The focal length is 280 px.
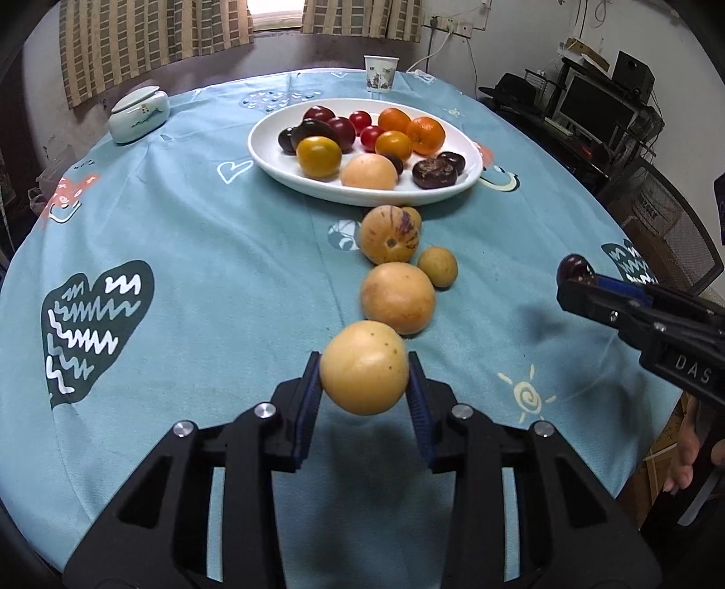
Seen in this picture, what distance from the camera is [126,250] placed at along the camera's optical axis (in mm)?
185

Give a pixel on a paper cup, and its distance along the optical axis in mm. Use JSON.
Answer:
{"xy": [381, 74], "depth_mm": 442}

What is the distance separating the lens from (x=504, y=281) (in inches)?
7.95

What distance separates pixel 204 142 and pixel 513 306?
1.369ft

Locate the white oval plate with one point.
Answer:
[272,159]

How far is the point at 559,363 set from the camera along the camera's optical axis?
16.1 centimetres

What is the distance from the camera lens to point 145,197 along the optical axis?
0.229 meters

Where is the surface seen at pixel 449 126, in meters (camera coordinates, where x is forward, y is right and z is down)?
(0.311, 0.115, -0.213)

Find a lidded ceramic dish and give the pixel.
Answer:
(139,116)

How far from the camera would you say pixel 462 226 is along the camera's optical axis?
237mm

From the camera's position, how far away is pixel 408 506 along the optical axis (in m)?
0.106

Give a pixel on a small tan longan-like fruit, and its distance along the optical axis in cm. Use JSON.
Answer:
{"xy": [437, 266], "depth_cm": 17.8}

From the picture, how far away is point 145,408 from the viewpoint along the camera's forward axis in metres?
0.118

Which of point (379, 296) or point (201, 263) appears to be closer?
point (379, 296)

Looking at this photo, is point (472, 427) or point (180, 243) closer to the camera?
point (472, 427)

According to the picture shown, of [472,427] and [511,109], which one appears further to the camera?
[511,109]

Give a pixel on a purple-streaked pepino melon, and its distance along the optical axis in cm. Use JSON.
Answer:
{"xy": [390, 234], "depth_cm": 17.7}

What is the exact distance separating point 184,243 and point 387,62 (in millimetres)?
510

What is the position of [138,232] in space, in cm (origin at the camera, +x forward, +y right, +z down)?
(19.9, -21.3, -5.2)

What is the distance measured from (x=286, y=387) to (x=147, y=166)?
1.233 feet

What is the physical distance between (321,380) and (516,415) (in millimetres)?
123

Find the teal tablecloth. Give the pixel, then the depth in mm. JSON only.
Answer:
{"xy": [204, 281], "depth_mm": 176}

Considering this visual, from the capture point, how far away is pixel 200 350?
0.147 m
